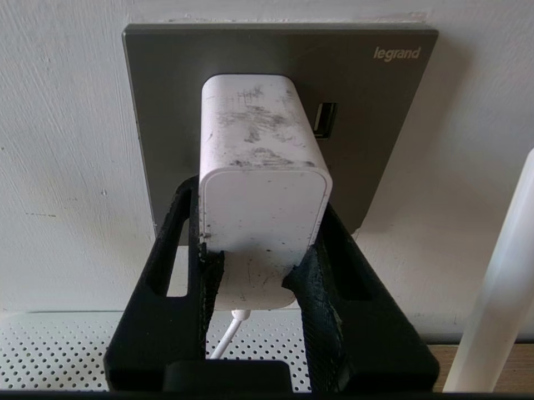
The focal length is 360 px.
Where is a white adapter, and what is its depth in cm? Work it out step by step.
Position in the image: (264, 176)
Edge pixels: (199, 191), (330, 191)
Size in the image = 330 - 199 = 131 px
True size ≈ 3.0 cm
Distance = focal length * true size / size in the image = 360 * 3.0 / 131 = 8.2 cm
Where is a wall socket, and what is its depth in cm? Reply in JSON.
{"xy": [353, 64], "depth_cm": 10.4}
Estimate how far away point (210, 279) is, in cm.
9.5
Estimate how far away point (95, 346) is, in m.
0.193
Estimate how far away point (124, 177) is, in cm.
14.2
